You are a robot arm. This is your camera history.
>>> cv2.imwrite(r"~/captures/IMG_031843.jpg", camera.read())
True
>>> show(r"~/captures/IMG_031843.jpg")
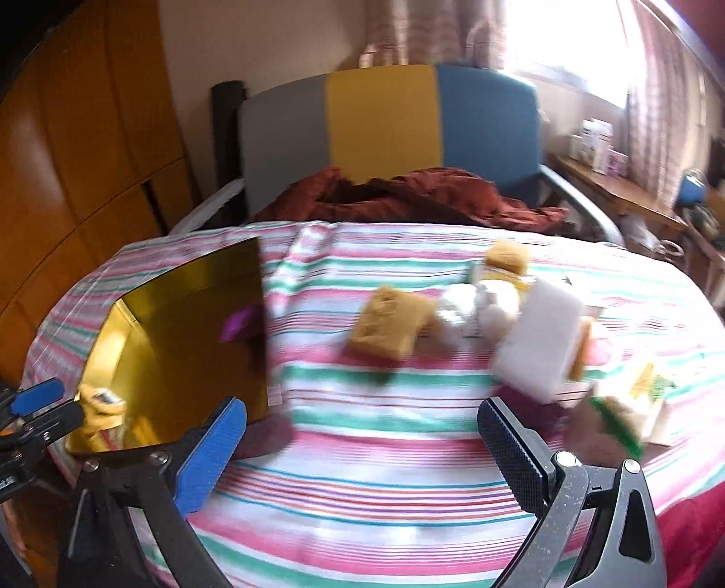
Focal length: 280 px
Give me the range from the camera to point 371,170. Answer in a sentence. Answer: Relative to the camera, point 371,170 sits at a depth of 851 mm.
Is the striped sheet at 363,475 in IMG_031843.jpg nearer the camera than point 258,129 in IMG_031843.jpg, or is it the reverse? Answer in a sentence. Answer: Depth-wise, of the striped sheet at 363,475 in IMG_031843.jpg and point 258,129 in IMG_031843.jpg, the nearer is the striped sheet at 363,475 in IMG_031843.jpg.
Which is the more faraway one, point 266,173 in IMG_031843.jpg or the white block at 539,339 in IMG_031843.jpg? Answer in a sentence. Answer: Of the two, point 266,173 in IMG_031843.jpg and the white block at 539,339 in IMG_031843.jpg, the farther is point 266,173 in IMG_031843.jpg.
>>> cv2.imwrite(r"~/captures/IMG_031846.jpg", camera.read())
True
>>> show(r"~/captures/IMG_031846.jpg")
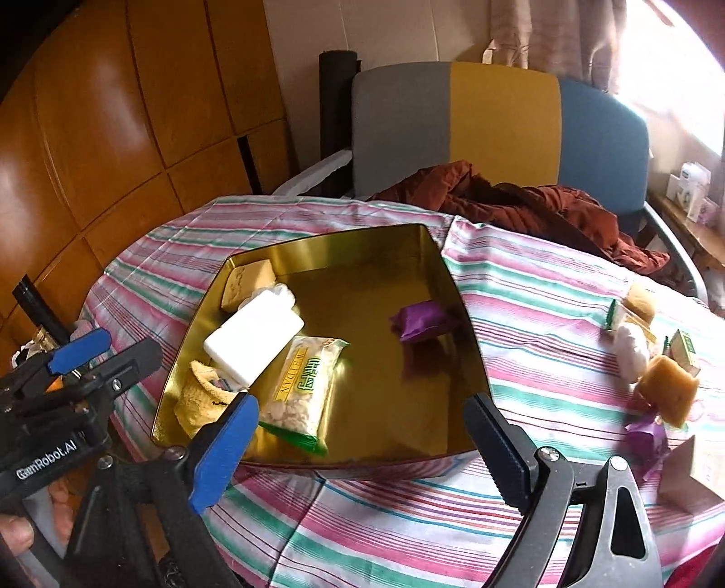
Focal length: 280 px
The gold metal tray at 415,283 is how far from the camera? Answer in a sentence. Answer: The distance from the camera to the gold metal tray at 415,283 is 333 mm.
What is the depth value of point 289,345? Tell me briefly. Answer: Point 289,345 has a depth from the camera of 266 mm.
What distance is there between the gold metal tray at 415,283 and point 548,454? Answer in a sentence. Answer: Taking depth into account, the gold metal tray at 415,283 and point 548,454 are 281 mm apart.
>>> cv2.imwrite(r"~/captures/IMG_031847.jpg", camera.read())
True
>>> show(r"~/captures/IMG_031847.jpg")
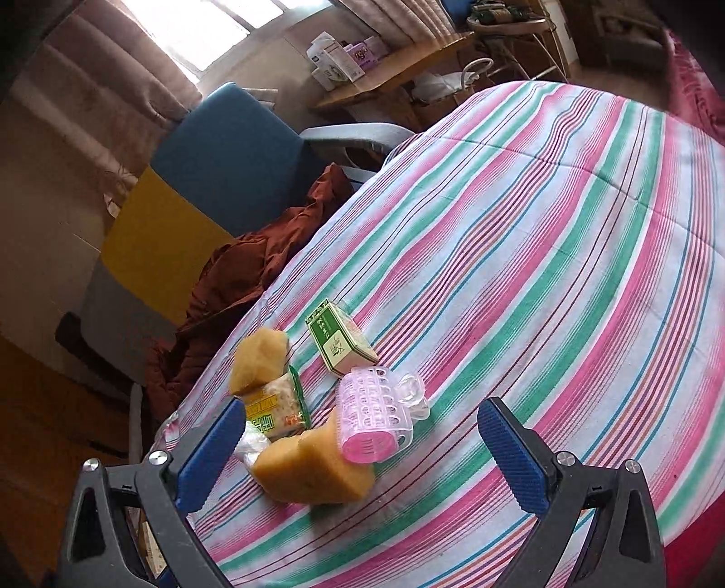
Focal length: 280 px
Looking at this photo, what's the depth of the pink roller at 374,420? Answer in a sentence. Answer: The estimated depth of the pink roller at 374,420 from the camera is 151 mm.
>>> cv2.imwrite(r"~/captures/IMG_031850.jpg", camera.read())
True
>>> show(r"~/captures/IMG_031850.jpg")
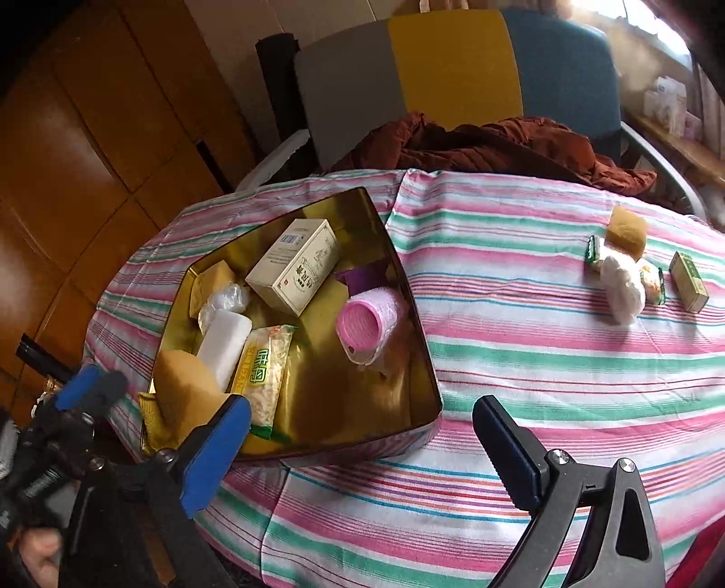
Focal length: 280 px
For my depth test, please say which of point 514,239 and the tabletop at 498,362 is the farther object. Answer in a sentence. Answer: Out of point 514,239 and the tabletop at 498,362, the one further from the camera is point 514,239.
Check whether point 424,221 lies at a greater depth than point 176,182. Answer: no
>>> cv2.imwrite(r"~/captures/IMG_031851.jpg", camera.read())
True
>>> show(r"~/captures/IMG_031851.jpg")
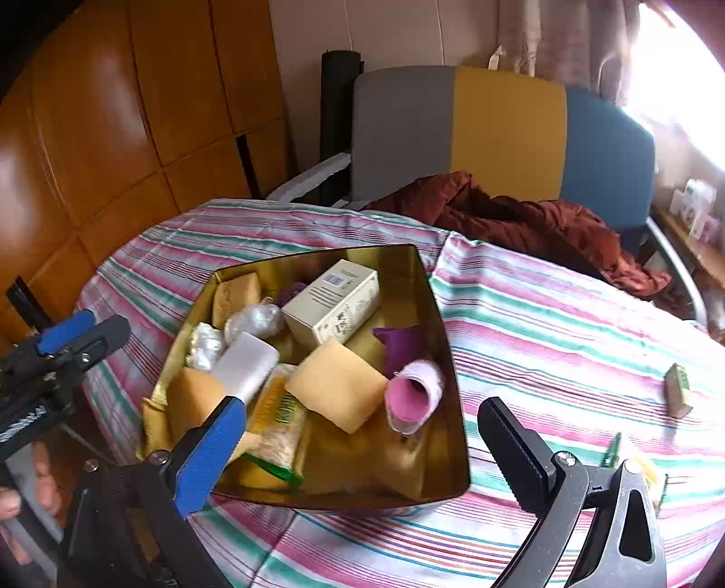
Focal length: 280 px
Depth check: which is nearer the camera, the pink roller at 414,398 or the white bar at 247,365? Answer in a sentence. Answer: Of the pink roller at 414,398 and the white bar at 247,365, the lower depth value goes to the pink roller.
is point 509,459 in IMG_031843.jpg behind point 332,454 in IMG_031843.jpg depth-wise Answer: no
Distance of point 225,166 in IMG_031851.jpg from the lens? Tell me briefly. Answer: The scene depth at point 225,166 in IMG_031851.jpg is 948 mm.
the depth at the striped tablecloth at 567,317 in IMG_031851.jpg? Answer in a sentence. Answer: From the lens, the striped tablecloth at 567,317 in IMG_031851.jpg is about 291 mm away.
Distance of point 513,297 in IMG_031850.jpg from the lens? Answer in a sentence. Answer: Relative to the camera, point 513,297 in IMG_031850.jpg sits at a depth of 227 mm.
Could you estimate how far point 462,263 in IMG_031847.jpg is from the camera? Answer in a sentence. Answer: The distance between the lens and point 462,263 in IMG_031847.jpg is 215 mm.
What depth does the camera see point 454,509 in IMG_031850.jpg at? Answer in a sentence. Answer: From where the picture was taken, point 454,509 in IMG_031850.jpg is about 146 mm away.
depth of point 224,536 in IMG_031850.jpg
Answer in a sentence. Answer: Along the camera's viewing axis, point 224,536 in IMG_031850.jpg is 171 mm out.
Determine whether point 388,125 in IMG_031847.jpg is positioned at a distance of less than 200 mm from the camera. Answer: no
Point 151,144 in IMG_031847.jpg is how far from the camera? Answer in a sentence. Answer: The distance from the camera to point 151,144 in IMG_031847.jpg is 624 mm.
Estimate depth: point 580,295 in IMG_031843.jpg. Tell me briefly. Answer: The depth of point 580,295 in IMG_031843.jpg is 178 mm.
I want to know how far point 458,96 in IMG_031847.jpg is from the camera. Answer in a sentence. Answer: Point 458,96 in IMG_031847.jpg lies at roughly 609 mm from the camera.
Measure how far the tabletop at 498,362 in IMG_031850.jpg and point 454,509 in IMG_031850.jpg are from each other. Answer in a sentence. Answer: The segment joining the tabletop at 498,362 in IMG_031850.jpg and point 454,509 in IMG_031850.jpg has a length of 117 mm.
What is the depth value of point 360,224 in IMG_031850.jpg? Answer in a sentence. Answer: The distance from the camera to point 360,224 in IMG_031850.jpg is 316 mm.
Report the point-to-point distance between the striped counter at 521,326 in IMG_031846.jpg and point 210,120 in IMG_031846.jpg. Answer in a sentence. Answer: Measured in 3D, the distance from the striped counter at 521,326 in IMG_031846.jpg to point 210,120 in IMG_031846.jpg is 1230 mm.
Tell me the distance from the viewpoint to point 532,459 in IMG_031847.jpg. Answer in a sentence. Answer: Measured from the camera, point 532,459 in IMG_031847.jpg is 66 mm away.
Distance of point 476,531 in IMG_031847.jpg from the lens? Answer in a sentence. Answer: Measured from the camera, point 476,531 in IMG_031847.jpg is 120 mm away.
